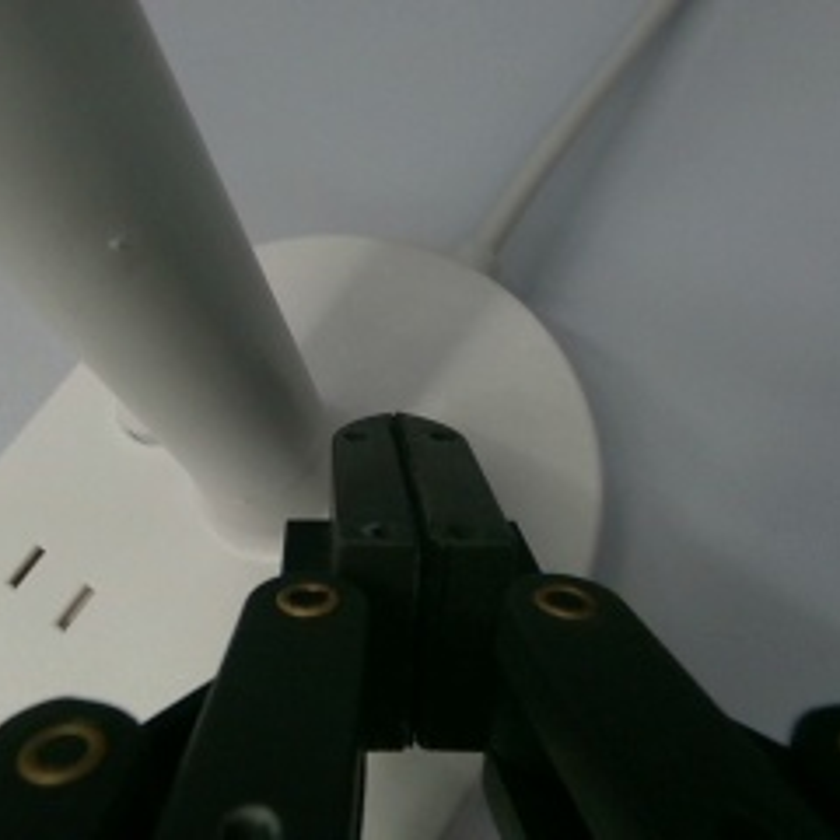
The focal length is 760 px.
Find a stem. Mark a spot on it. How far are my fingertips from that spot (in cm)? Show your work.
Where the fingertips would meet: at (374, 464), depth ≈ 11.2 cm
Stem: at (82, 211), depth ≈ 5.9 cm
Forward = object depth - fingertip depth = 5.9 - 11.2 = -5.3 cm
Right of the fingertips ≈ -2.7 cm
Down from the fingertips ≈ -2.3 cm
Straight-line distance = sqrt(forward^2 + right^2 + down^2) = sqrt((-5.3)^2 + (-2.7)^2 + (-2.3)^2) = 6.4 cm
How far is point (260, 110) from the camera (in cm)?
21.1
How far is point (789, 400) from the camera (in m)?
0.143
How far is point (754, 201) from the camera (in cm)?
16.3
